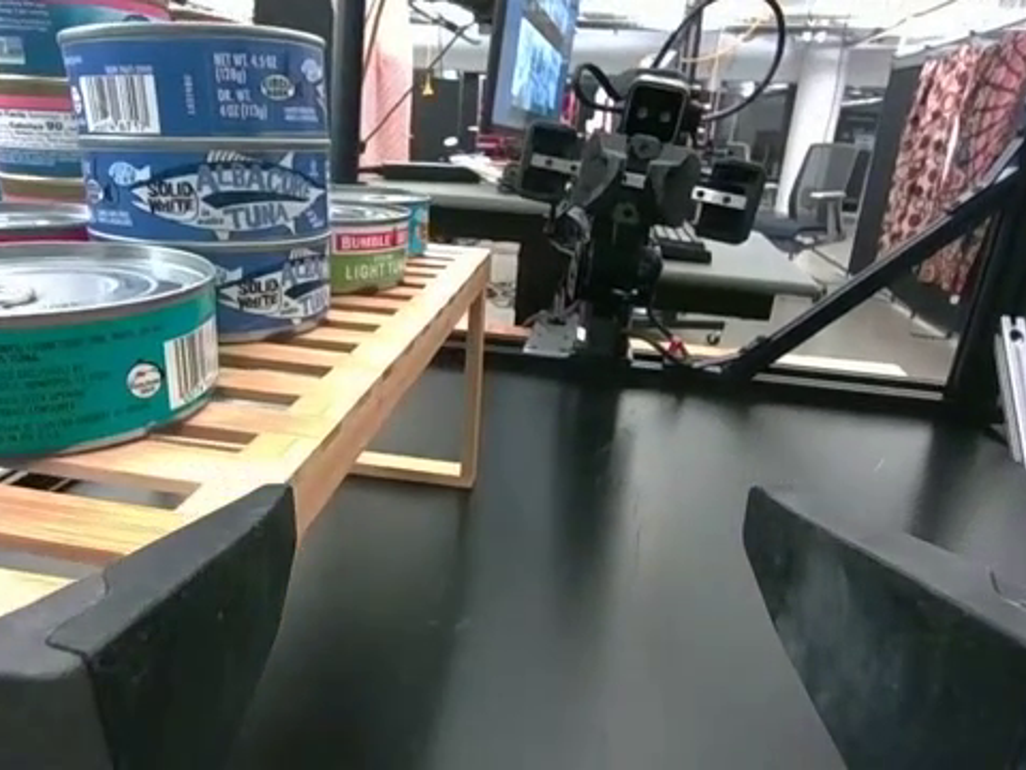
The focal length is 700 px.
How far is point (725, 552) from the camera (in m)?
0.433
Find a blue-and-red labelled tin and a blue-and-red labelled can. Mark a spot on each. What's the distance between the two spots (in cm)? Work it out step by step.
Blue-and-red labelled tin: pixel (195, 78), depth ≈ 20.2 cm
Blue-and-red labelled can: pixel (182, 191), depth ≈ 21.2 cm
Gap across the image ≈ 3.1 cm
Depth gap = 21.2 - 20.2 = 1.0 cm
Distance = √(gap across the image² + depth gap²) = √(3.1² + 1.0²) = 3.3 cm
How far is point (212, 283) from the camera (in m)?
0.178
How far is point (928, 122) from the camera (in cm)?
438.8
